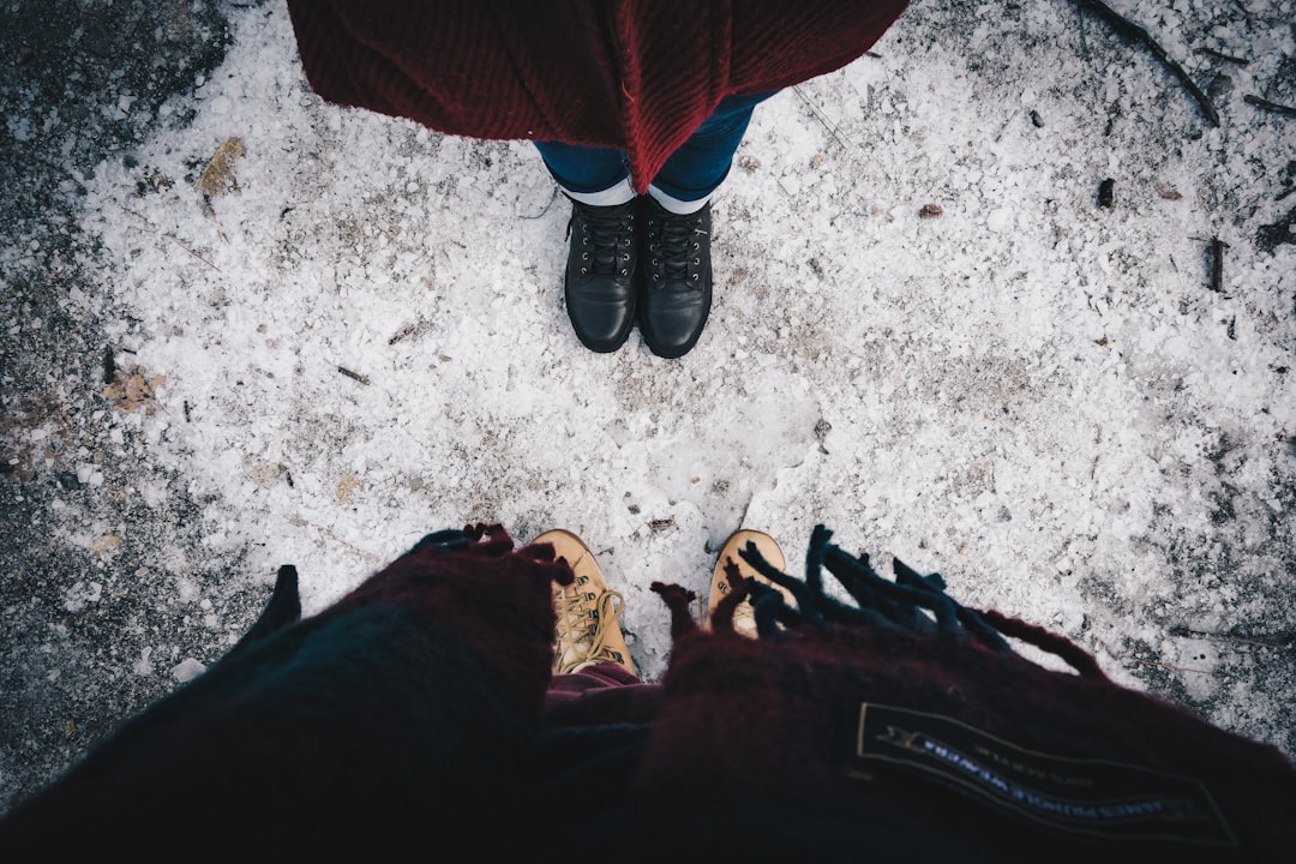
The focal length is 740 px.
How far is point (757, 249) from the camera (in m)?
1.116
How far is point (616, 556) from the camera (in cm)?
109.0
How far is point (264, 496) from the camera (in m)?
1.071
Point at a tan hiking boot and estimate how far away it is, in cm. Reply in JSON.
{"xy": [585, 610], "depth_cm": 105.2}
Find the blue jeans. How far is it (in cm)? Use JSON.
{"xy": [678, 168], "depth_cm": 88.7}
